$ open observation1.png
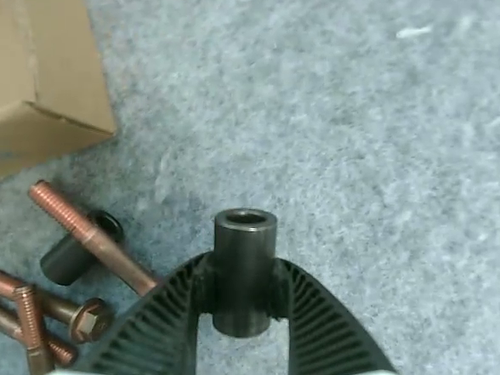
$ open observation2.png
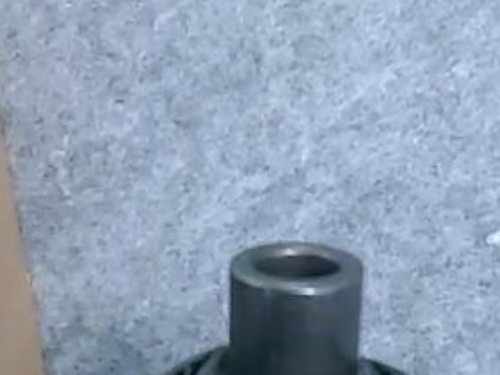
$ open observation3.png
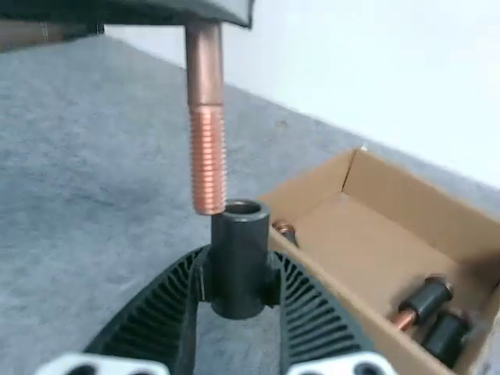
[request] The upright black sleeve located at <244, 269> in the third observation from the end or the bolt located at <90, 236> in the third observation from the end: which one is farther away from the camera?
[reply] The bolt
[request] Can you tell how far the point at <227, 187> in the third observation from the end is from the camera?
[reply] 16.9 cm
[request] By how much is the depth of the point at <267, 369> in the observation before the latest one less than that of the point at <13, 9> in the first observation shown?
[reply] 2.1 cm
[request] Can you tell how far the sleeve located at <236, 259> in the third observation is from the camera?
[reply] 10.9 cm
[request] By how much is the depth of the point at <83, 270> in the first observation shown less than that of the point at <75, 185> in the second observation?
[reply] 7.5 cm
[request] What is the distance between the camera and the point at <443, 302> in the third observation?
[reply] 24.1 cm
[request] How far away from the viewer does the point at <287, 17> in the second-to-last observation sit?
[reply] 24.6 cm
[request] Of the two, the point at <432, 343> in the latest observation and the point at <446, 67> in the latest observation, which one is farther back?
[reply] The point at <446, 67> in the latest observation
